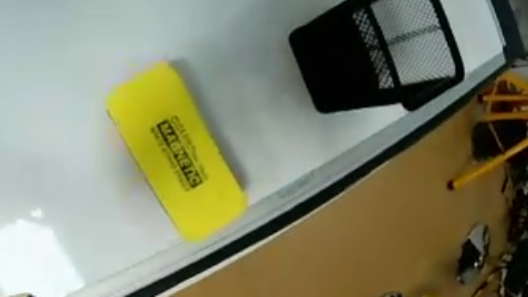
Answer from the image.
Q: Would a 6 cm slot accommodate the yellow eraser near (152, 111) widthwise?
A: yes
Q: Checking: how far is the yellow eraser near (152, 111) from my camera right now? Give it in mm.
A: ~199 mm
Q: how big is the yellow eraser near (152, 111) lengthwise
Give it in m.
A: ~0.11 m
